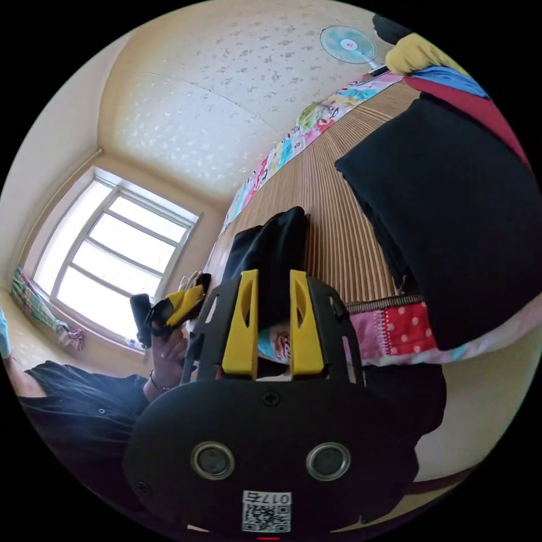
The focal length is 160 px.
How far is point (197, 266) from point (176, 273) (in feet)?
0.95

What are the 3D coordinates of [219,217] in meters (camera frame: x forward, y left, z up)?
(2.167, 0.777, 0.883)

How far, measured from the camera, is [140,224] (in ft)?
5.51

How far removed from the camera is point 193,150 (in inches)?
53.59

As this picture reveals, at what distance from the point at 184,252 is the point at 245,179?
1.18 meters

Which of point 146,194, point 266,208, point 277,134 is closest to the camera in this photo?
point 266,208

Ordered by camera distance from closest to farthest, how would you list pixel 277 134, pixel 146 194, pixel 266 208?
pixel 266 208 < pixel 277 134 < pixel 146 194

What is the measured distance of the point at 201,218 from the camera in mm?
2006

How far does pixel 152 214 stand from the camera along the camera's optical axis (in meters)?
1.79

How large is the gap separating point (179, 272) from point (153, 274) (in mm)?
392

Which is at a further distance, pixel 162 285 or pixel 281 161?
pixel 162 285

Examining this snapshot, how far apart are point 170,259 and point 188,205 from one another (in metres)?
0.81

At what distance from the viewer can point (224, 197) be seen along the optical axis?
2008 mm

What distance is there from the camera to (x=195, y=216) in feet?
6.54

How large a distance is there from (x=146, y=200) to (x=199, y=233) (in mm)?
1022

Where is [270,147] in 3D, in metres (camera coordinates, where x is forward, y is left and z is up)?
(1.299, 0.015, 1.321)

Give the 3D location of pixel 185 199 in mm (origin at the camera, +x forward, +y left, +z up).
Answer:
(1906, 1249, 1115)

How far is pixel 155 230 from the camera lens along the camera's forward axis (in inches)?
71.29

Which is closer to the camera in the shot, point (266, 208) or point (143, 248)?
point (266, 208)

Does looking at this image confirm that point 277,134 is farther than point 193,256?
No

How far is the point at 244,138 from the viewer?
1.23 m

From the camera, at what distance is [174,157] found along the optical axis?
1421 millimetres

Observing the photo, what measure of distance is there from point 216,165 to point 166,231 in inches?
44.87
